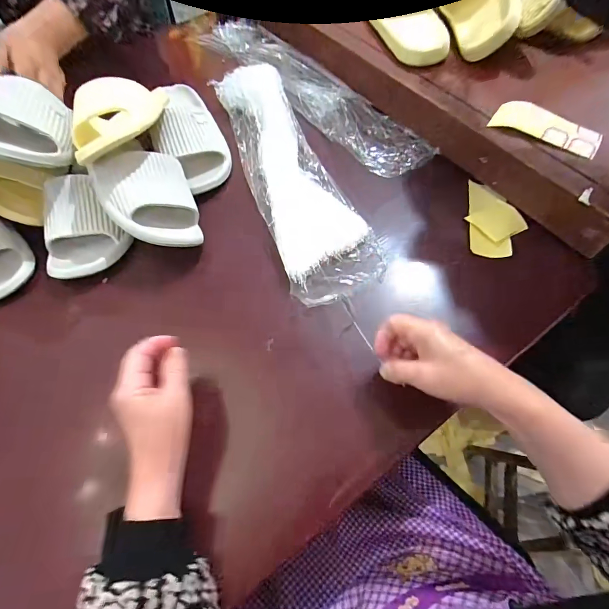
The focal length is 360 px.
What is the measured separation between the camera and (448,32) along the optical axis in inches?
21.95

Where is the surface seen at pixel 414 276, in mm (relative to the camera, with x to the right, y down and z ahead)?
(146, -37, 474)

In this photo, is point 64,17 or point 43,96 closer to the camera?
point 43,96

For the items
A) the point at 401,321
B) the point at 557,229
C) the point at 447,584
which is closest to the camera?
the point at 401,321

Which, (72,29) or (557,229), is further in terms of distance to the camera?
(72,29)

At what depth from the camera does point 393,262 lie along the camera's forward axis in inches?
19.06

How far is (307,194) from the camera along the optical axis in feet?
1.74

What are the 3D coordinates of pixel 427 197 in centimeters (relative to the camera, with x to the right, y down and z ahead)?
(18.7, -16.4, 54.6)

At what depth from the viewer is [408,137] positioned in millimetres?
587

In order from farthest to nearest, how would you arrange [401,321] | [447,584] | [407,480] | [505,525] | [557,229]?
[505,525] → [407,480] → [557,229] → [447,584] → [401,321]

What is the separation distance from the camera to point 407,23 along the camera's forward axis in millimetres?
570

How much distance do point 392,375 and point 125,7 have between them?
79.9 cm

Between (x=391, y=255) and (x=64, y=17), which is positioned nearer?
(x=391, y=255)

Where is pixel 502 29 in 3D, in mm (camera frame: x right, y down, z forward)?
(287, -399, 519)

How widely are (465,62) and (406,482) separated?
2.179 ft

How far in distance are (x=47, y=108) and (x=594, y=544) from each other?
779 millimetres

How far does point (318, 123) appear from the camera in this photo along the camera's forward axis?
626 millimetres

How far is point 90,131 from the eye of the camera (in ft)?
1.53

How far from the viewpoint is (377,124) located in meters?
0.61

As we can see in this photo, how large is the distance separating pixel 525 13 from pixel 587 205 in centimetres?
31.0

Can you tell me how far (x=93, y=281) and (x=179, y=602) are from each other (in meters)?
0.40

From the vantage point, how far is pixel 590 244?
1.429 ft
